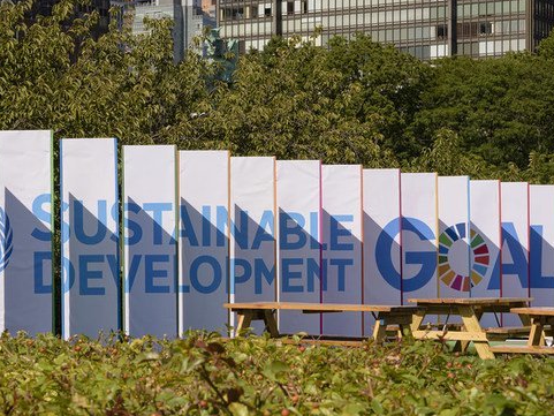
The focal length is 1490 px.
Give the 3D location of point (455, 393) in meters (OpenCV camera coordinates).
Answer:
(0.65, 0.68, 5.45)

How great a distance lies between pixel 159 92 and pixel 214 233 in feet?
58.5

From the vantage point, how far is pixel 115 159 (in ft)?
54.7

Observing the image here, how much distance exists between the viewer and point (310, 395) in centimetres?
576

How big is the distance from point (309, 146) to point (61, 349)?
28540 millimetres

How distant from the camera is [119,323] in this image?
1715cm

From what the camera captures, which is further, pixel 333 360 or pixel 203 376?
pixel 333 360

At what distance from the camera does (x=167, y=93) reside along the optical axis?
35271 millimetres

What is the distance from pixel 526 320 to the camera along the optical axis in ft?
68.3

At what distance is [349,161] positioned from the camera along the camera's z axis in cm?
3732

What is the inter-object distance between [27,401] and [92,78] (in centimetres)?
2233

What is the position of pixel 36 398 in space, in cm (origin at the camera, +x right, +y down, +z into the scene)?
(-87, 68, 535)

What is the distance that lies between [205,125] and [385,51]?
1751 inches

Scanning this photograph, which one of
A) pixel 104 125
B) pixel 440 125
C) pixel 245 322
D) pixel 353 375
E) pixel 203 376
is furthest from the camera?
pixel 440 125

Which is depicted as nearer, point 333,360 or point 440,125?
point 333,360

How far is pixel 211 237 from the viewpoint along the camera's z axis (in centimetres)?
1826

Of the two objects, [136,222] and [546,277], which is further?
[546,277]

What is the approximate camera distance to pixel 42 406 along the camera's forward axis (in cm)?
512

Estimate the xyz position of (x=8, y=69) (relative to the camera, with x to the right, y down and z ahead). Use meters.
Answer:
(-4.53, -2.33, 25.06)

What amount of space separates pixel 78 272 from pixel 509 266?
10.6 metres

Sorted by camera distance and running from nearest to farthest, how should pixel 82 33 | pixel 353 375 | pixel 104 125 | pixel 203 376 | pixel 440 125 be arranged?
pixel 203 376, pixel 353 375, pixel 104 125, pixel 82 33, pixel 440 125

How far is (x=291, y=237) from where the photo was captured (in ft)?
64.1

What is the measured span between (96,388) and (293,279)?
14.0 meters
